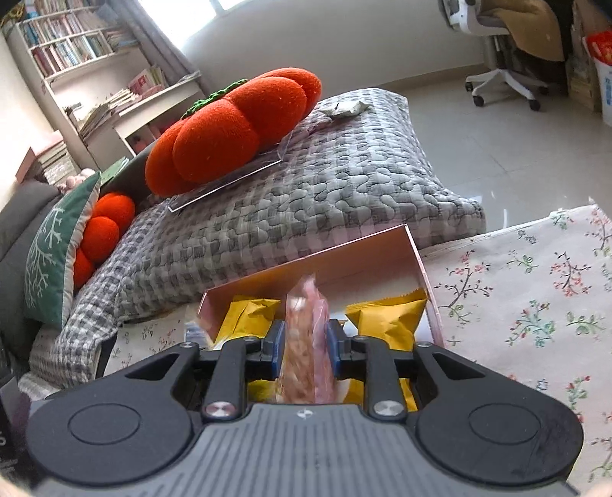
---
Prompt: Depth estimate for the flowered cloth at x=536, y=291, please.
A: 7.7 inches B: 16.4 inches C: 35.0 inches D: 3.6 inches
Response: A: 7.7 inches

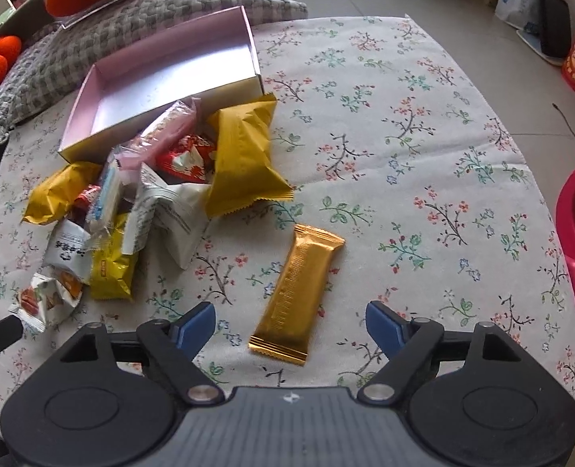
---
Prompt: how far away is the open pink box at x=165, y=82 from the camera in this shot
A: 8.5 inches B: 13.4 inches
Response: B: 13.4 inches

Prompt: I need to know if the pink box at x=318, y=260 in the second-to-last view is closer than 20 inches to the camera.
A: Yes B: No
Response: A: Yes

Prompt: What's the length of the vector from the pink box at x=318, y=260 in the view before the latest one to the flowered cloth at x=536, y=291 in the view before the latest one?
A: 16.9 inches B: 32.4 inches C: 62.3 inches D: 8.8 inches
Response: D: 8.8 inches

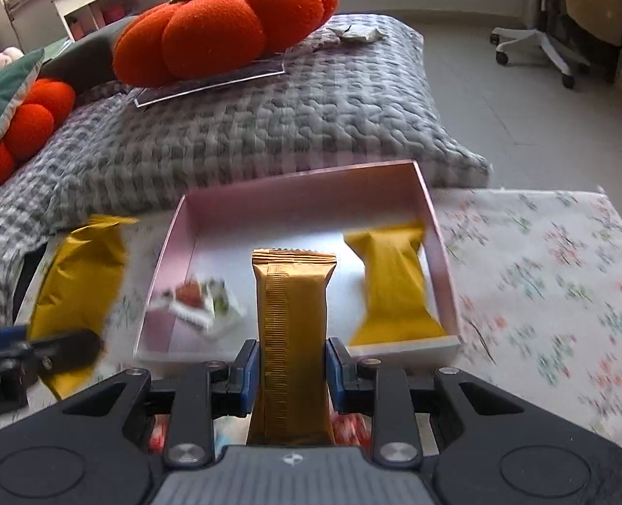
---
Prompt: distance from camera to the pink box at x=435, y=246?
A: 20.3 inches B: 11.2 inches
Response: B: 11.2 inches

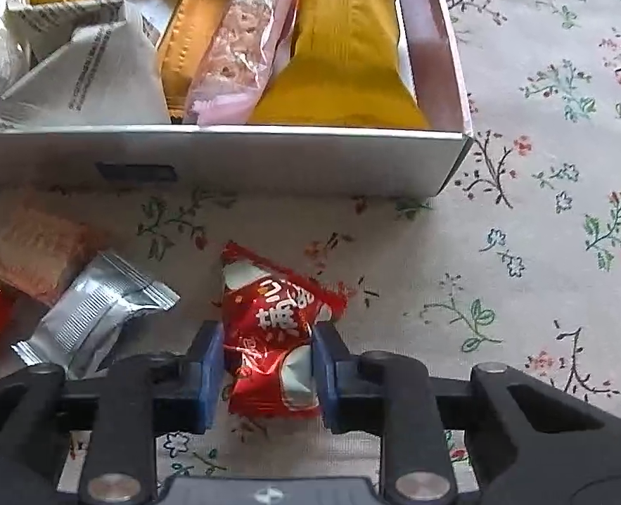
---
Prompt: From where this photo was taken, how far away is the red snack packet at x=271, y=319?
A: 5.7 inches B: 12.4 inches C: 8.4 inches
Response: A: 5.7 inches

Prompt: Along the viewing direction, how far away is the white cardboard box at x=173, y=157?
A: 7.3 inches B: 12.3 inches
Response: A: 7.3 inches

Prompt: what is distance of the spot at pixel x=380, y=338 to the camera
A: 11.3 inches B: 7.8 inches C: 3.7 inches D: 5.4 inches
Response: B: 7.8 inches

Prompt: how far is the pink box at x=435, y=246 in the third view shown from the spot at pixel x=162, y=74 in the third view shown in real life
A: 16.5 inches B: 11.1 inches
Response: A: 16.5 inches

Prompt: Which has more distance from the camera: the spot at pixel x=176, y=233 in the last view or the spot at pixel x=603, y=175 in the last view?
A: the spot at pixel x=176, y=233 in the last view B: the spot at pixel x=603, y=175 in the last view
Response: B: the spot at pixel x=603, y=175 in the last view

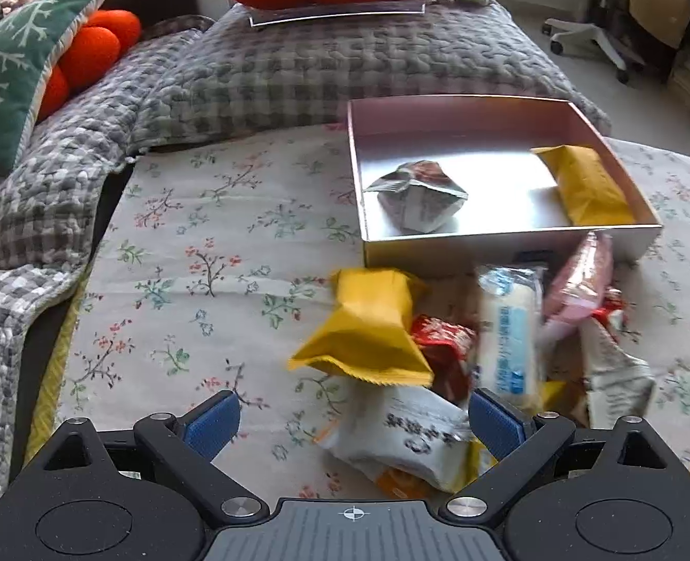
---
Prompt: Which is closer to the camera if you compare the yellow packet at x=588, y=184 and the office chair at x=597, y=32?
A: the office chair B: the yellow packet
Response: B: the yellow packet

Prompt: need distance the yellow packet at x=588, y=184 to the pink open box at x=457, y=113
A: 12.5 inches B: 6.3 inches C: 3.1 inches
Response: B: 6.3 inches

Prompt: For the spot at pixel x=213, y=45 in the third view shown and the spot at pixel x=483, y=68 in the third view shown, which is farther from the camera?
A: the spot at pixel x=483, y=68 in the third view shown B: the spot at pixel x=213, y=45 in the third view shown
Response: A: the spot at pixel x=483, y=68 in the third view shown

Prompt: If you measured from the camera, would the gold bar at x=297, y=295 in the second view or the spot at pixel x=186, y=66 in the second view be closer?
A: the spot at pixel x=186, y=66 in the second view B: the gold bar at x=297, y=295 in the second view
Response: B: the gold bar at x=297, y=295 in the second view

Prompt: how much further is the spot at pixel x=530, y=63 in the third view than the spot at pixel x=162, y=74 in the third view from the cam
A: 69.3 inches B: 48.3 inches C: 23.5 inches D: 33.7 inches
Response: D: 33.7 inches

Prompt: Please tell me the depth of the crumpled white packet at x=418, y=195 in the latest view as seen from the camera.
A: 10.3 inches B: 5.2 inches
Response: A: 10.3 inches

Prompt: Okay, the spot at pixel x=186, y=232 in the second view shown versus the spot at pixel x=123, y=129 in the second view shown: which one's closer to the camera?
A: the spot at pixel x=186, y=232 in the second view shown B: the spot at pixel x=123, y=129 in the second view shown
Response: A: the spot at pixel x=186, y=232 in the second view shown

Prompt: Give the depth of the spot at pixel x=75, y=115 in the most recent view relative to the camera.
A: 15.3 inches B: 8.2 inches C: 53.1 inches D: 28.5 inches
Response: A: 15.3 inches

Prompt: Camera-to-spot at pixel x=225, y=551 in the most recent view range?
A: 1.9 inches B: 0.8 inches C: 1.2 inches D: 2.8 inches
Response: A: 1.9 inches

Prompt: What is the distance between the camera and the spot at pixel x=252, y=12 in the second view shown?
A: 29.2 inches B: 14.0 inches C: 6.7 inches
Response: B: 14.0 inches

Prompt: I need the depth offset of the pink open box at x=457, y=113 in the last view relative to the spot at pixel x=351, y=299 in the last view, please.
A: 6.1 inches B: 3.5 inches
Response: A: 6.1 inches

